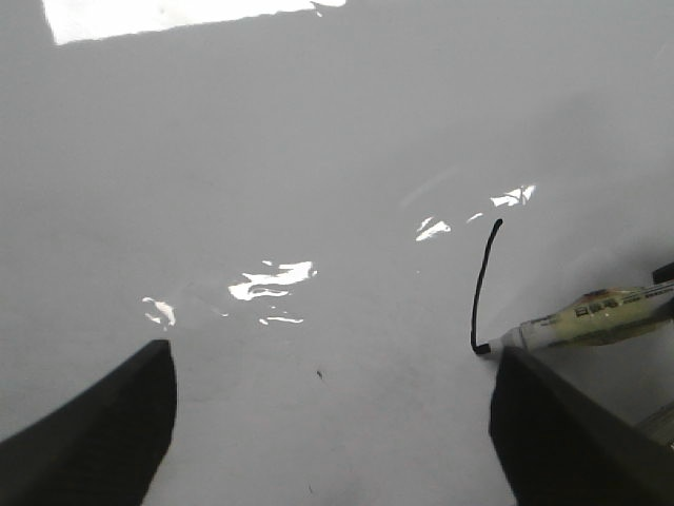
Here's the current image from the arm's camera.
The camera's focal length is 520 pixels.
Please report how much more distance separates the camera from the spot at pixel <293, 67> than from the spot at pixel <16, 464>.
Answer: 16.9 centimeters
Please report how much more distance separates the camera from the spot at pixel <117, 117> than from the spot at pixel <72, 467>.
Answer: 13.6 centimeters
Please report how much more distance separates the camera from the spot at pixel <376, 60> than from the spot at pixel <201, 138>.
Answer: 3.5 centimeters
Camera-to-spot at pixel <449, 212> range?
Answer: 26.4 centimeters
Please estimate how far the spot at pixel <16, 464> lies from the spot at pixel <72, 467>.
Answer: 0.7 centimeters
